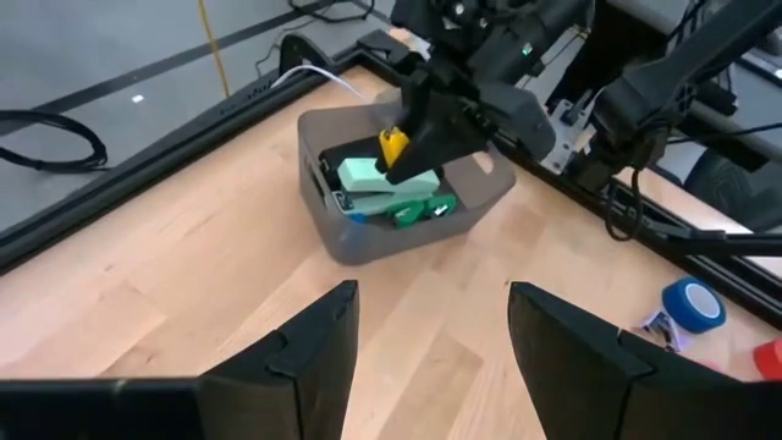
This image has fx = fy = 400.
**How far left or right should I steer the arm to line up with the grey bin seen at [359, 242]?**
left: 41 mm

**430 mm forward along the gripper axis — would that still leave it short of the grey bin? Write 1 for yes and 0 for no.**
0

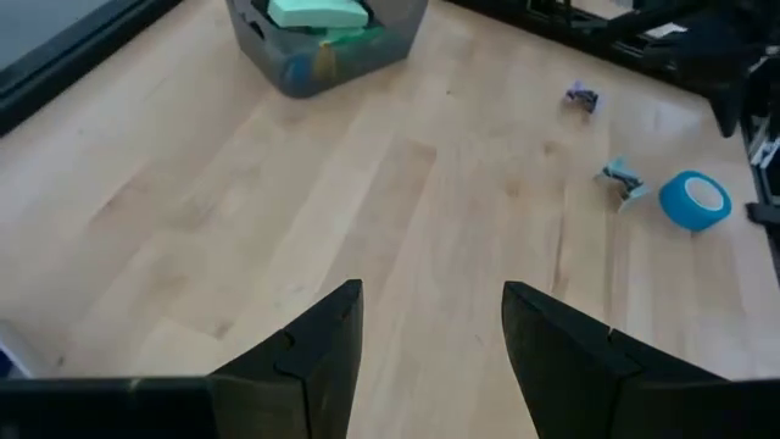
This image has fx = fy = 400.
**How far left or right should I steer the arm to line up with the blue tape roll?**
right: 298 mm

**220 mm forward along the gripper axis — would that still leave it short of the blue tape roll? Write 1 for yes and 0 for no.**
1

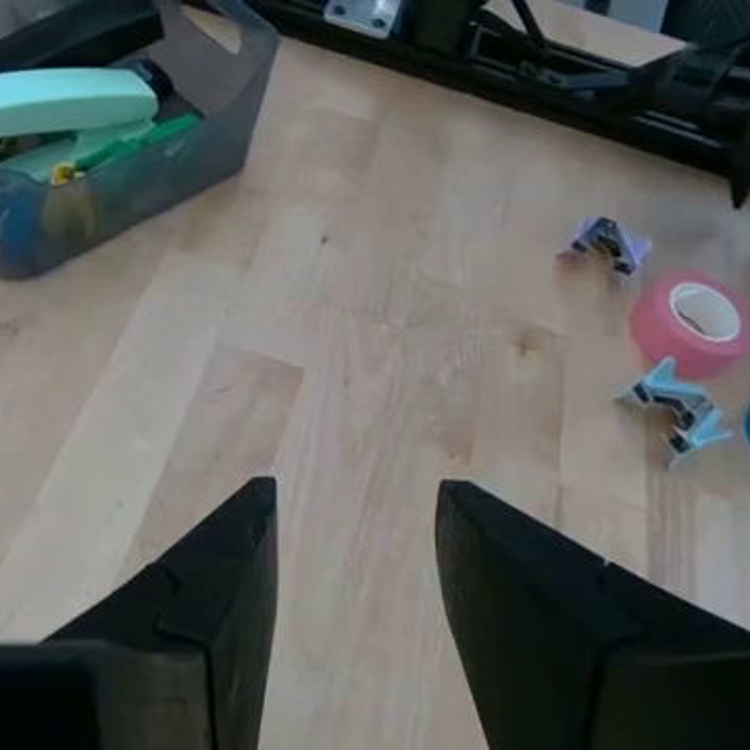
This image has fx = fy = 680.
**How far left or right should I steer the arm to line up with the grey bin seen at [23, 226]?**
left: 141 mm

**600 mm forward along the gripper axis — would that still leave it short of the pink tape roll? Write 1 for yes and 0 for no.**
0

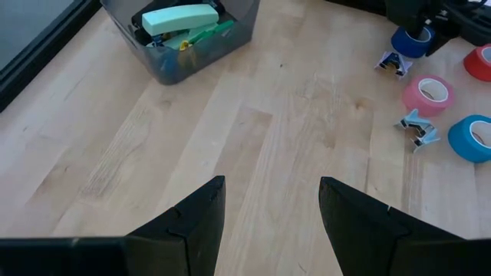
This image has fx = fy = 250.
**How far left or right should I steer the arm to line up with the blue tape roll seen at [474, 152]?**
right: 288 mm

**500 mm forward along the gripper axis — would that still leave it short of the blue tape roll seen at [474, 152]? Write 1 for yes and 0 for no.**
0

